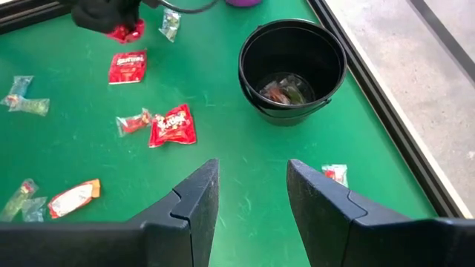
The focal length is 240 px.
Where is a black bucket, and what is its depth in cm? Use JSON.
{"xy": [291, 47], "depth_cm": 40.0}
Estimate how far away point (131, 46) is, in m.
0.52
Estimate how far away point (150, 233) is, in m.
0.04
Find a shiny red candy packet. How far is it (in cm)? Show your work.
Pixel: (172, 126)
Endpoints: (151, 127), (193, 123)
Size in pixels = √((193 − 151)² + (127 − 123)²) = 42 px
Real size ≈ 7.3 cm
Distance from the camera = focal length × real size / size in pixels = 240 × 7.3 / 42 = 41.7 cm
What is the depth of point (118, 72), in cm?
48.8
